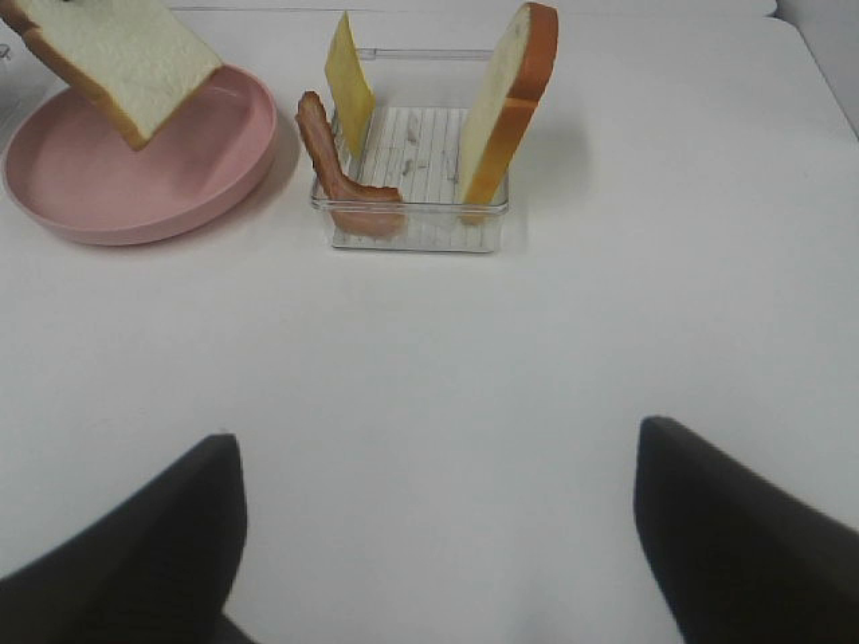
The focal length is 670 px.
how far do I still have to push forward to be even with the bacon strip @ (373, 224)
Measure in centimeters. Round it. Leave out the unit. 34
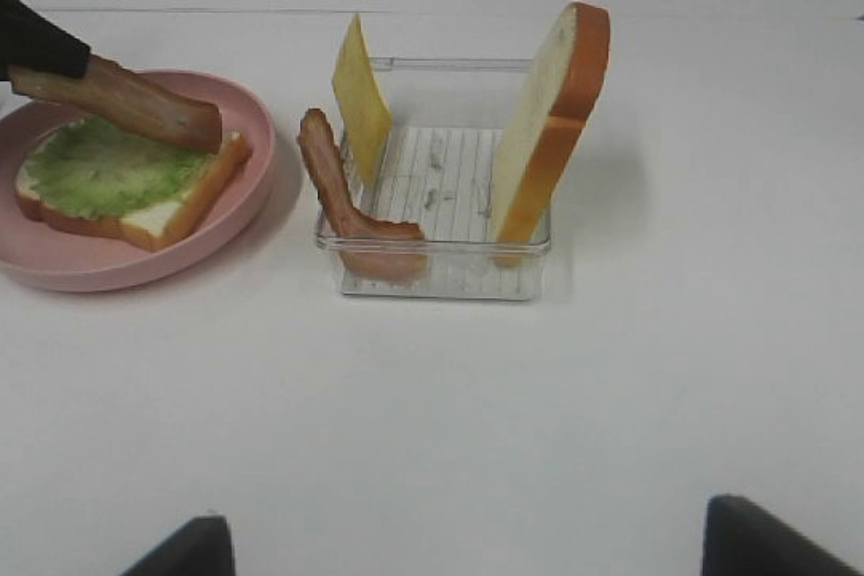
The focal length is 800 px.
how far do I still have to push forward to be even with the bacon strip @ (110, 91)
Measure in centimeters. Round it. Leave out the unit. 39
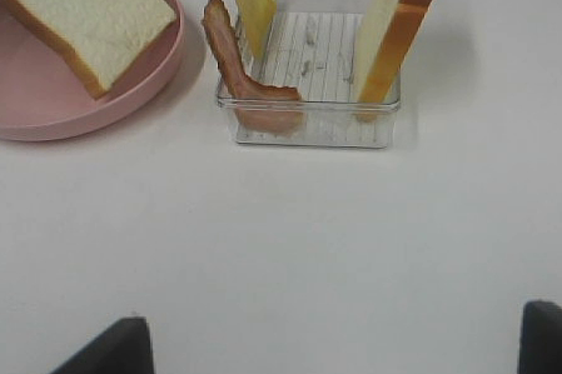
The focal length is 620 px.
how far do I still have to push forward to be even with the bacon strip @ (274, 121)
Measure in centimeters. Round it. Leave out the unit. 34
